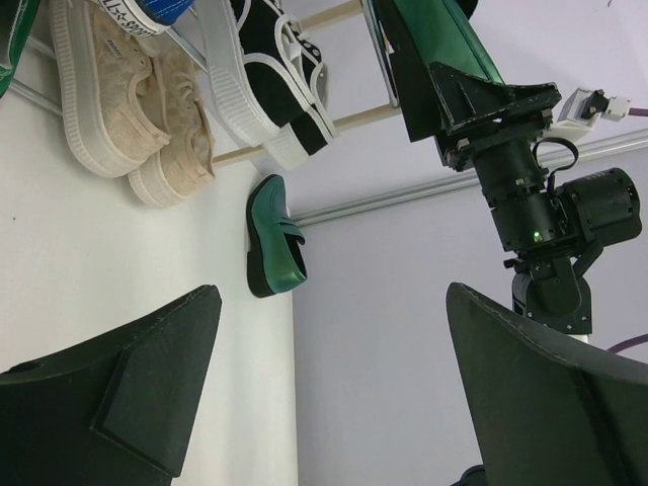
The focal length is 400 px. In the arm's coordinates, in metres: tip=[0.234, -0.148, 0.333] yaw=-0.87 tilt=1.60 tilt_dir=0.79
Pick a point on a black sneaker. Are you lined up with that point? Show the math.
Black sneaker: pixel (261, 91)
Spot straight below the gripper: left of the image
Error right in the image ≈ 0.011 m
Error up in the image ≈ 0.263 m
Image right, in the arm's axes = (cos(yaw), sin(yaw)) = (cos(-0.87), sin(-0.87)) = (0.645, -0.764)
Image up, in the arm's axes = (-sin(yaw), cos(yaw)) = (0.764, 0.645)
Move = error right × image right + error up × image up = 0.011 × (0.645, -0.764) + 0.263 × (0.764, 0.645) = (0.208, 0.161) m
Target = tip + move = (0.234, -0.148) + (0.208, 0.161) = (0.442, 0.013) m
Distance to move = √(0.208² + 0.161²) = 0.263 m
Lined up (within 0.02 m)? 0.263 ≥ 0.02, so no
